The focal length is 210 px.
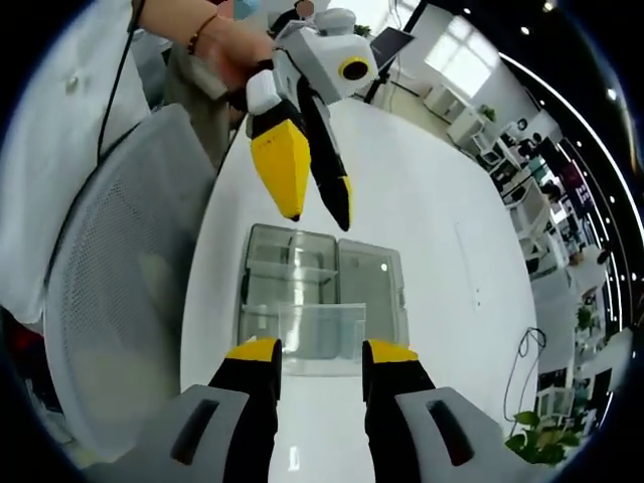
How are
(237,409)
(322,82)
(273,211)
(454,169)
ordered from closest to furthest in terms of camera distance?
(237,409), (322,82), (273,211), (454,169)

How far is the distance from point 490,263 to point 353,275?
0.515 m

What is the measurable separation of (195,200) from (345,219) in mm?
242

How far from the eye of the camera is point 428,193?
20.31 inches

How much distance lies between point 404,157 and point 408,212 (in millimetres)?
220

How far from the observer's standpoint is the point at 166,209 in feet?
0.760

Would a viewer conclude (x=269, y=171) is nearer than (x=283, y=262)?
Yes

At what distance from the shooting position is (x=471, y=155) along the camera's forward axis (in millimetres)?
2899

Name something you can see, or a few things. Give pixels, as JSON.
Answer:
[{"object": "thin clear plastic divider", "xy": [303, 337]}]

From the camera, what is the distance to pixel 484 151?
92.59 inches

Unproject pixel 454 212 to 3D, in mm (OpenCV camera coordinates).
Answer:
(381, -96, 529)

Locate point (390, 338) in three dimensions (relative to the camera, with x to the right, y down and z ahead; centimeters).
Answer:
(10.0, 13.7, 28.2)

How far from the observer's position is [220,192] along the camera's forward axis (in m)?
0.319

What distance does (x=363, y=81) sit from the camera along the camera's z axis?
0.146 m

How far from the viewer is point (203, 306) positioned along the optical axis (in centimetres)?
24.0

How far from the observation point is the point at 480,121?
233.8 cm

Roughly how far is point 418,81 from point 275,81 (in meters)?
5.307

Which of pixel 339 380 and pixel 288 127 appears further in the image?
pixel 339 380
